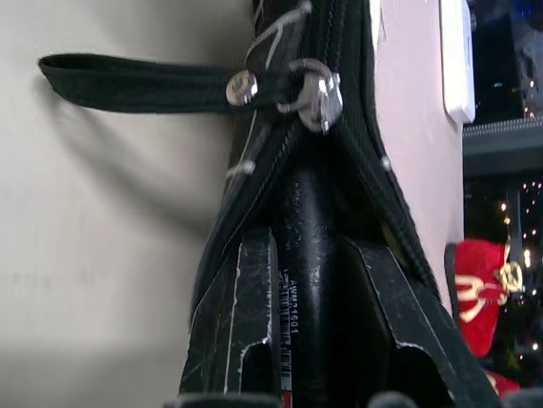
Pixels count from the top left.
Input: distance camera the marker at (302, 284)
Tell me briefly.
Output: 8.3 cm, roughly.
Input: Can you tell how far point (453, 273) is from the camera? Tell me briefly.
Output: About 45.2 cm from the camera.
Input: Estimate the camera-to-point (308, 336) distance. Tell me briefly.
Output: 7.8 cm.
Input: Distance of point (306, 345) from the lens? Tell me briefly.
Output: Maybe 7.7 cm.
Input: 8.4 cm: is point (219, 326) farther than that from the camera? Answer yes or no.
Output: No.
